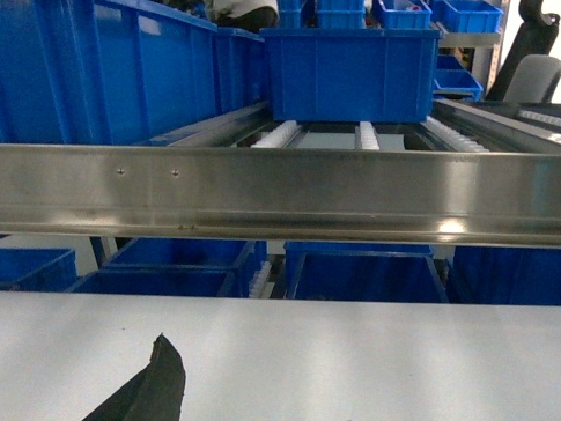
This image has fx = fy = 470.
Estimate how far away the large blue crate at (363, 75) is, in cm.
89.6
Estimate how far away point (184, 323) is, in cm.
52.8
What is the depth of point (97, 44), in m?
0.475
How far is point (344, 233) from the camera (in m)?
0.512
